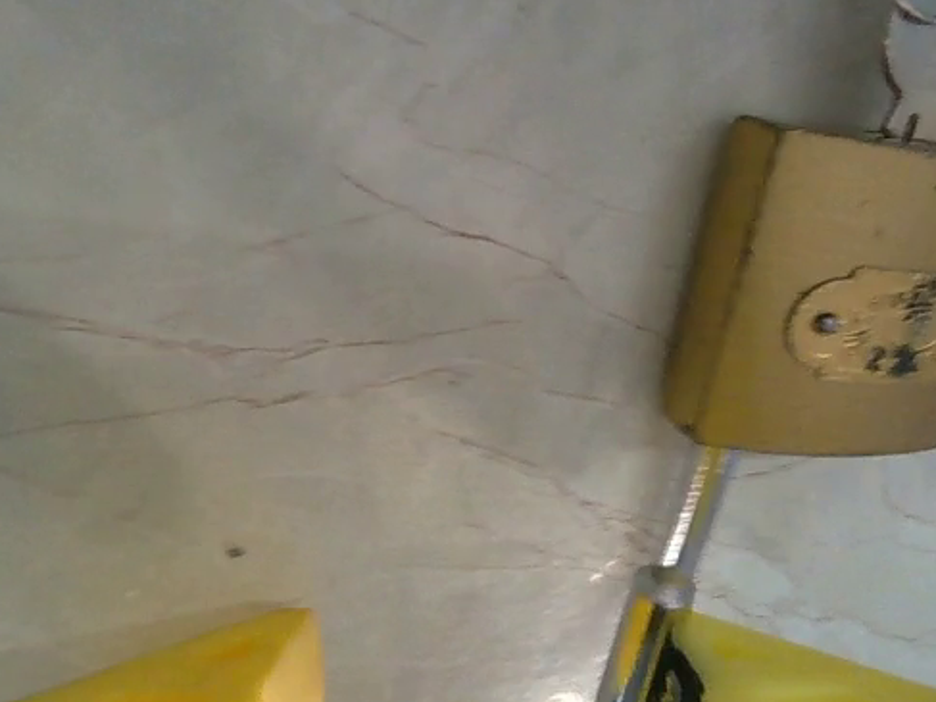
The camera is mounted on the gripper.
The brass padlock seen at (863, 295) within 9 cm of the fingers' ends? Return JSON.
Answer:
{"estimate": true}
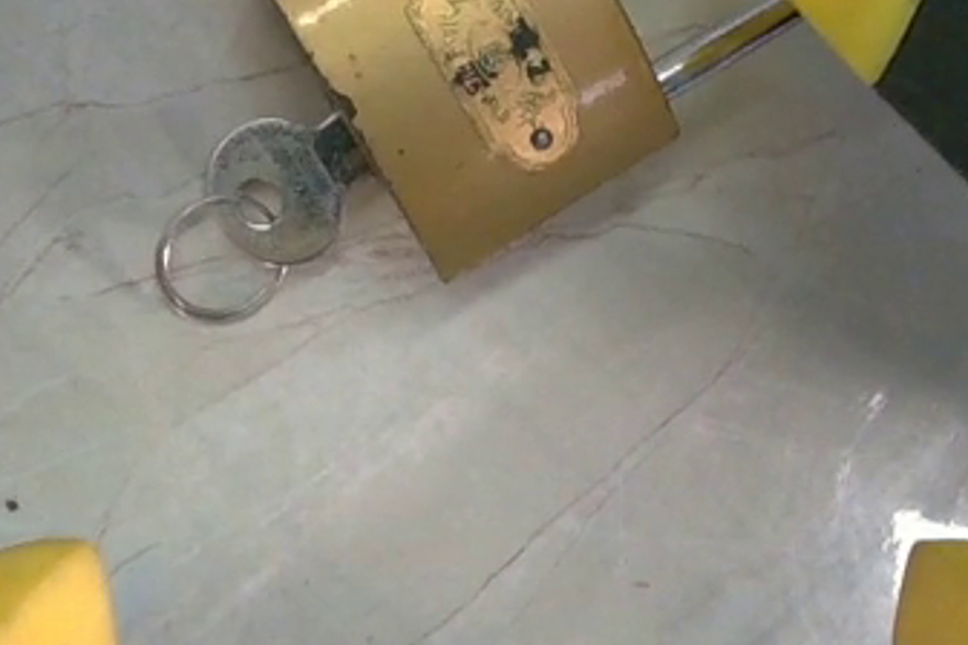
The brass padlock seen at (471, 59) within 10 cm of the fingers' ends? Return JSON.
Answer:
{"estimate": true}
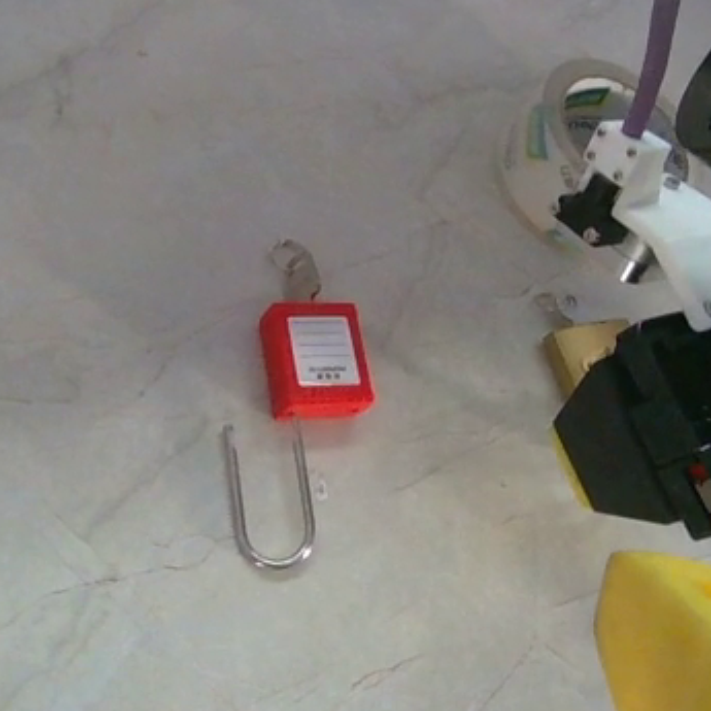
The key seen at (293, 260) within 60 cm of the fingers' ends? Return JSON.
Answer:
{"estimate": true}
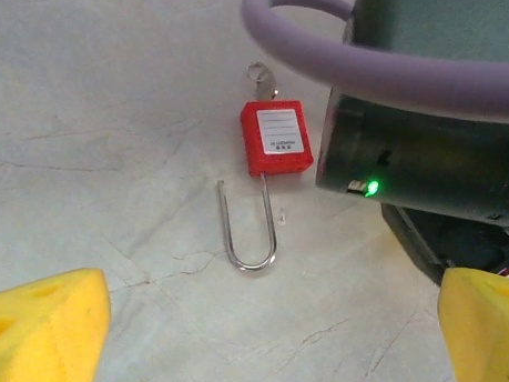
The red padlock seen at (275, 139) within 40 cm of the fingers' ends? Return JSON.
Answer:
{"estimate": true}
